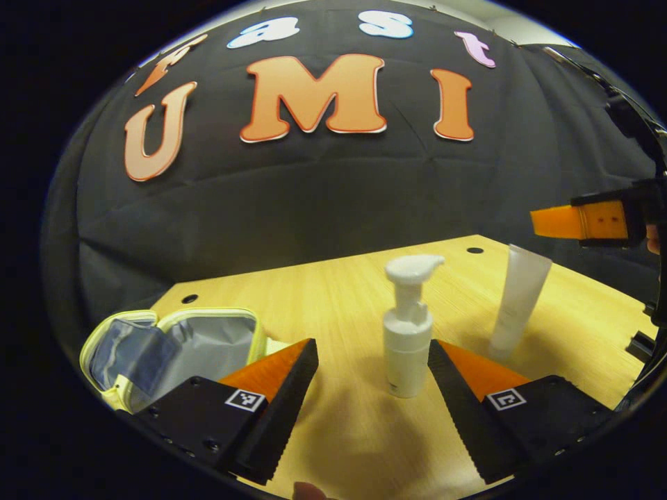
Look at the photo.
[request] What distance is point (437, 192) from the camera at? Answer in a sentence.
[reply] By my estimate, point (437, 192) is 310 mm from the camera.
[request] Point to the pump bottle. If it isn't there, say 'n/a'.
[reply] (408, 332)
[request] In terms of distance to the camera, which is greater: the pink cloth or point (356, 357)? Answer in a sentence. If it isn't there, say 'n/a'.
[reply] n/a
